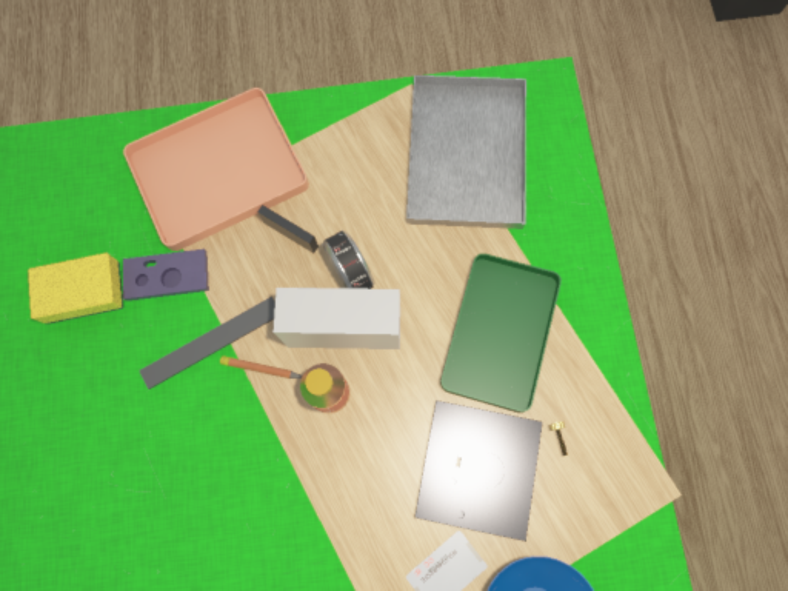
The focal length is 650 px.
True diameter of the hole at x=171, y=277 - 2.9 cm
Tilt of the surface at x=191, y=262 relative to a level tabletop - 0 deg
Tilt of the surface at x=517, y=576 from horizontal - 42 deg
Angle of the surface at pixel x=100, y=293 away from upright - 90 deg
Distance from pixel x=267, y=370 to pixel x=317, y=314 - 12.8 cm
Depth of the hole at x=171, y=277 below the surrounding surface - 1.0 cm
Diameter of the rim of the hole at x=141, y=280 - 1.8 cm
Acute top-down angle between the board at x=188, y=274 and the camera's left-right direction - 7 deg
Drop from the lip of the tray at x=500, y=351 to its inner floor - 2.0 cm
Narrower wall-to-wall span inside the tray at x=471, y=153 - 15.8 cm
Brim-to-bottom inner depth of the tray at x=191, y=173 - 2.0 cm
